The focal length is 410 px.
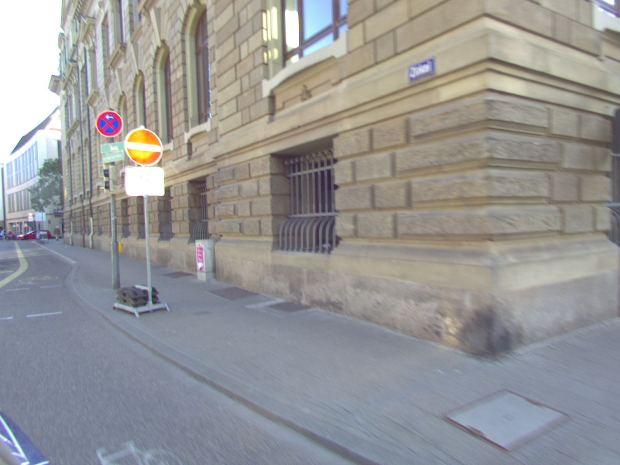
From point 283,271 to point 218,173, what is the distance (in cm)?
370

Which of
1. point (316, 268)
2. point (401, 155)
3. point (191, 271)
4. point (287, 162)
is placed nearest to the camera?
point (401, 155)

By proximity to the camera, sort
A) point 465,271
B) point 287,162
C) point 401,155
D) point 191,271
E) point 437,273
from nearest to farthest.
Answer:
point 465,271
point 437,273
point 401,155
point 287,162
point 191,271

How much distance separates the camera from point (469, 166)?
432cm

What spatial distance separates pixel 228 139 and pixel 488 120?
6.67 metres

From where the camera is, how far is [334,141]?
243 inches

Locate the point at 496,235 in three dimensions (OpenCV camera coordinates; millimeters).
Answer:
(1924, 34, 4132)

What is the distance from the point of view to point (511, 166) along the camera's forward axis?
14.2 ft

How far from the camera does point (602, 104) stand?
5.27 m

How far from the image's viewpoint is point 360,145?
5.71 metres

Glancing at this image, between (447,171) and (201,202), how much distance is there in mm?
9328

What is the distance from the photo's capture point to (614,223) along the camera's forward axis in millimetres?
5329

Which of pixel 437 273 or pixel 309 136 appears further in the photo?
pixel 309 136

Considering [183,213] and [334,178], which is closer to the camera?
[334,178]

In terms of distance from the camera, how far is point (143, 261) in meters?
16.6

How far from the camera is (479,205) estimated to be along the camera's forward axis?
4332 mm

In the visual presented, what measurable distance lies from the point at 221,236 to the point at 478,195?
6.94 meters

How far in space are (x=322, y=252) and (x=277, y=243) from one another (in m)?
1.23

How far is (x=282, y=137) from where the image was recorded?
739cm

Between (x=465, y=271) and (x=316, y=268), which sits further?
(x=316, y=268)

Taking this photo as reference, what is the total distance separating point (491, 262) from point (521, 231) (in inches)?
21.4

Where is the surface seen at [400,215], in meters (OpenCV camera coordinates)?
(1.17, -0.21, 5.24)

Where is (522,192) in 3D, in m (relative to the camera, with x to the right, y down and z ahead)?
(2.26, -0.41, 4.23)
